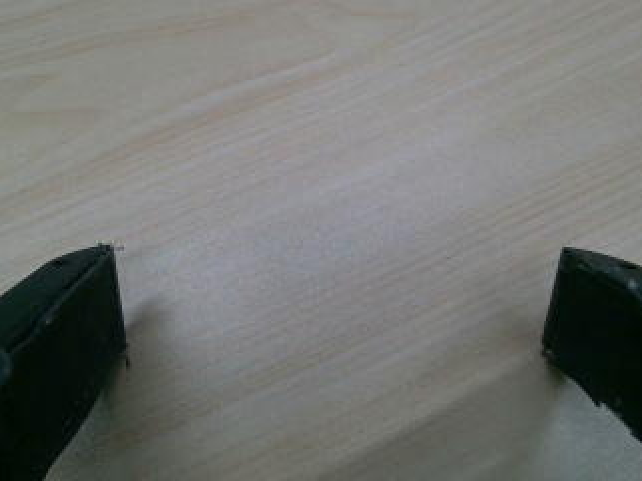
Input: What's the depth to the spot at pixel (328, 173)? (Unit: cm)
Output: Its depth is about 11.7 cm.
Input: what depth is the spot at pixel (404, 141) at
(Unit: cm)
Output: It's roughly 12.3 cm from the lens.
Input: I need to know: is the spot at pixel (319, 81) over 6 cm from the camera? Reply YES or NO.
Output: YES
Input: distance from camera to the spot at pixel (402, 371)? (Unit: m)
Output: Its depth is about 0.096 m.
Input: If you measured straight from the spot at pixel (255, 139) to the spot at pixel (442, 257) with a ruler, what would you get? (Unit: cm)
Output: Somewhere around 5.9 cm.
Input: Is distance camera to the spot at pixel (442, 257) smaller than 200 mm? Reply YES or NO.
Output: YES
